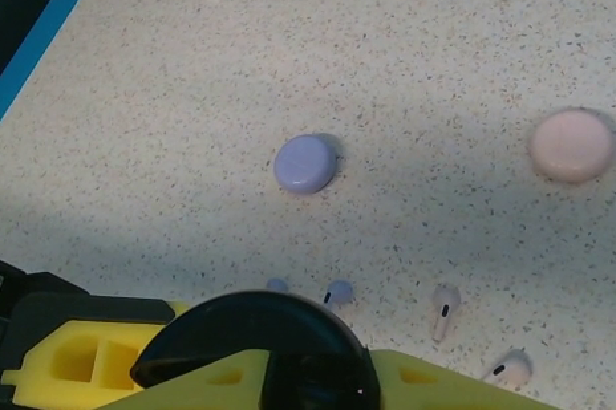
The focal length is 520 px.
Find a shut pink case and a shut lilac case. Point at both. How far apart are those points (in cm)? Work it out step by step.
Shut pink case: pixel (574, 143), depth: about 32.7 cm
Shut lilac case: pixel (308, 165), depth: about 39.8 cm
Difference in the image plane: about 16.9 cm
Depth difference = 39.8 - 32.7 = 7.1 cm
Total distance = sqrt(difference in the image plane^2 + depth difference^2) = sqrt(16.9^2 + 7.1^2) = 18.3 cm
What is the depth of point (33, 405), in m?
0.11
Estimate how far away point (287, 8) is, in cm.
51.5
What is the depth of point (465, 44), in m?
0.41
